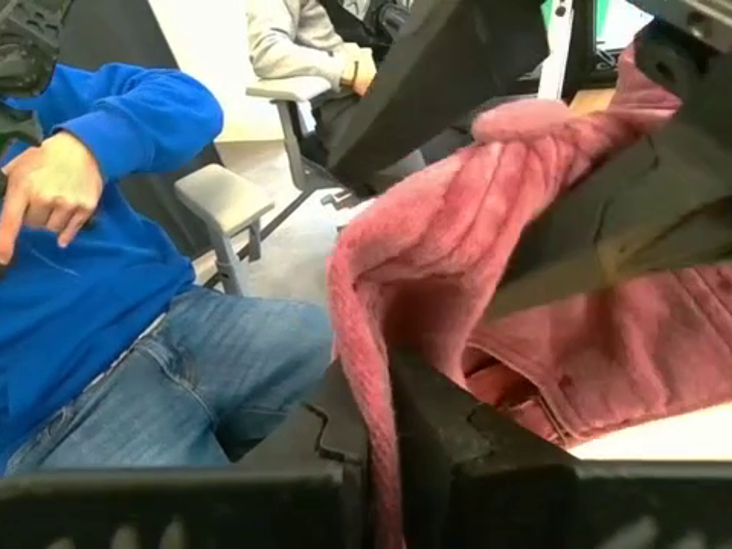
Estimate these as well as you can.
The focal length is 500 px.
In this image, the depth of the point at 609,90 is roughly 22.7 inches.
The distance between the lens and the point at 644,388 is 5.8 inches.
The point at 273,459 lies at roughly 2.2 inches from the camera.
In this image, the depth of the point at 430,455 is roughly 2.7 inches.
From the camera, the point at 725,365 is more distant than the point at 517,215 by 1.7 inches.
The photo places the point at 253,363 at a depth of 26.1 inches.
